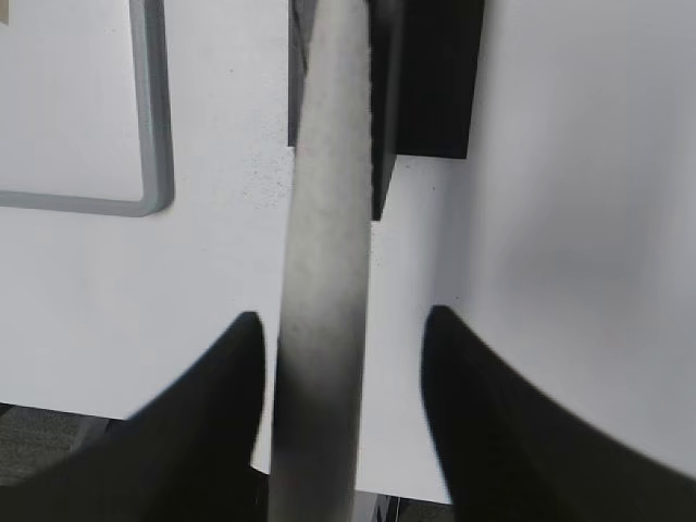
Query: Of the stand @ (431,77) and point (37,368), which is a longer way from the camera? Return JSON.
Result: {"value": "point (37,368)"}
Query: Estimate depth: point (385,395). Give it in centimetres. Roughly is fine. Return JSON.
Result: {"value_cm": 27}
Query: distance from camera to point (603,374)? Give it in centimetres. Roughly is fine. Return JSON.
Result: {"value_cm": 26}
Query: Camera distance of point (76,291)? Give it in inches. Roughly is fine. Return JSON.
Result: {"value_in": 11}
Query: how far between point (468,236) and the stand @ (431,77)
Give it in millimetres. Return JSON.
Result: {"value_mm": 72}
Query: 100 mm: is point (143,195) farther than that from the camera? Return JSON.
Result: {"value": true}
